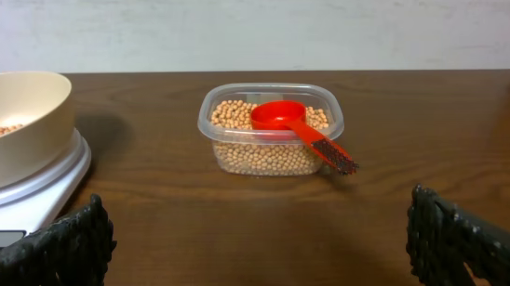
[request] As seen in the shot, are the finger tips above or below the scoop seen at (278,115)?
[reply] Below.
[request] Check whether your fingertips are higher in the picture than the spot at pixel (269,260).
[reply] Yep.
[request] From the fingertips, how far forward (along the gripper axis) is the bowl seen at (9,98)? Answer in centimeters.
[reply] Roughly 26.4 centimeters.
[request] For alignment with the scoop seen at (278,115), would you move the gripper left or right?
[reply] Right.
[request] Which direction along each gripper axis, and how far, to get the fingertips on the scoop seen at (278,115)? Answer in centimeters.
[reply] 2.9 centimeters right, 7.4 centimeters down, 25.1 centimeters forward.
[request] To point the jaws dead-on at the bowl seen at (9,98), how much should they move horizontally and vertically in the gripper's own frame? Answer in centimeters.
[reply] 29.5 centimeters left, 5.9 centimeters down.
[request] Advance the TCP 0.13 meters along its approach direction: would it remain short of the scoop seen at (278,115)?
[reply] Yep.
